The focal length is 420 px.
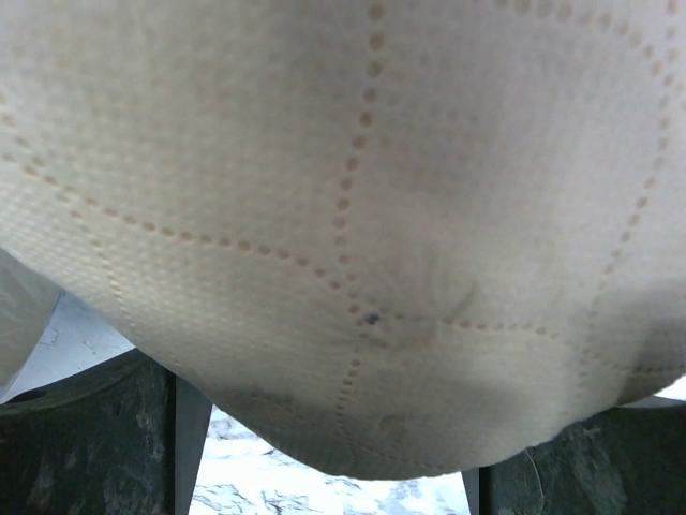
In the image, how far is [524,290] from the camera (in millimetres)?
43

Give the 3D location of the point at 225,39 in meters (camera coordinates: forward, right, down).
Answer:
(0.029, -0.008, -0.015)

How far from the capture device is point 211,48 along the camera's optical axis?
30 millimetres

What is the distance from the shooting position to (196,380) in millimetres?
61

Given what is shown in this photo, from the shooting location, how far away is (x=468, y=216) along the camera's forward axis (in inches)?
1.49

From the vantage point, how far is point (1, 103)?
3.3 cm

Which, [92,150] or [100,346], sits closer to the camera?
[92,150]

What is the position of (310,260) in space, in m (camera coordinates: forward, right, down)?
(0.040, -0.003, 0.000)

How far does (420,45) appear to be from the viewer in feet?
0.099

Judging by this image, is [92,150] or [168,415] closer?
[92,150]

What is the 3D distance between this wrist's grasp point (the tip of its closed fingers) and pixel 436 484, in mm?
130

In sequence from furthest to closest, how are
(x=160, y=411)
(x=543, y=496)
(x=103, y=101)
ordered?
(x=160, y=411), (x=543, y=496), (x=103, y=101)

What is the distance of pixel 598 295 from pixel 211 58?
0.043 metres

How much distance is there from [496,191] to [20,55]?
39 mm

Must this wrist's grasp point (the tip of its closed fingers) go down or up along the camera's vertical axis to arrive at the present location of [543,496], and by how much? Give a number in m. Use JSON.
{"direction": "down", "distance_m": 0.022}

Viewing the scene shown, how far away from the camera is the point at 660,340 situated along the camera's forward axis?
0.049 meters

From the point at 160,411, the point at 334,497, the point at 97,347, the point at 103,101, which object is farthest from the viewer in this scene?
the point at 334,497

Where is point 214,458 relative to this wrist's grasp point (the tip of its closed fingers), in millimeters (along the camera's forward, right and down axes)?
(35, -50, 69)

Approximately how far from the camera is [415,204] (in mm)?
37

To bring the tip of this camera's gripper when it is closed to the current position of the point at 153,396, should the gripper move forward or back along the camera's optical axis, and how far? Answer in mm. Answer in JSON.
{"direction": "back", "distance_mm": 59}

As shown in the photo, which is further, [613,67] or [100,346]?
[100,346]

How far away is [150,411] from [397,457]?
2.19 inches

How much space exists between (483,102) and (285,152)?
0.016 metres

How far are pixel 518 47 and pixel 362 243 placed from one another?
0.064 feet

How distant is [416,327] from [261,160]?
23 millimetres

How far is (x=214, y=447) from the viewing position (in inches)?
7.15

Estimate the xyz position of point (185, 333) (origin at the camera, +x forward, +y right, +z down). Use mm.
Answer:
(50, -19, 9)
